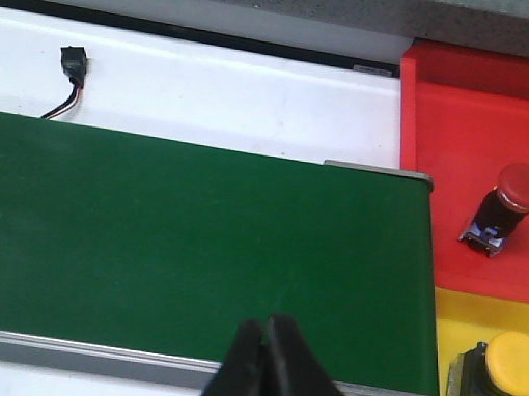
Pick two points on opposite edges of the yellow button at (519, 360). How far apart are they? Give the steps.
Physical size ≈ 3.5 cm
Endpoints: (519, 333), (519, 395)
Apparent size = 395 − 333 = 62 px
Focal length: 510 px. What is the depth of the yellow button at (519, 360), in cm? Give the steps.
Depth = focal length × physical size ÷ apparent size = 510 × 3.5 ÷ 62 = 28.8 cm
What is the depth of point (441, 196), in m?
0.440
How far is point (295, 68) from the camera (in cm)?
50.1
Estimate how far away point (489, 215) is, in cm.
38.5
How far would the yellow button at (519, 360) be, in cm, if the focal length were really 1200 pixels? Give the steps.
Depth = focal length × physical size ÷ apparent size = 1200 × 3.5 ÷ 62 = 67.7 cm
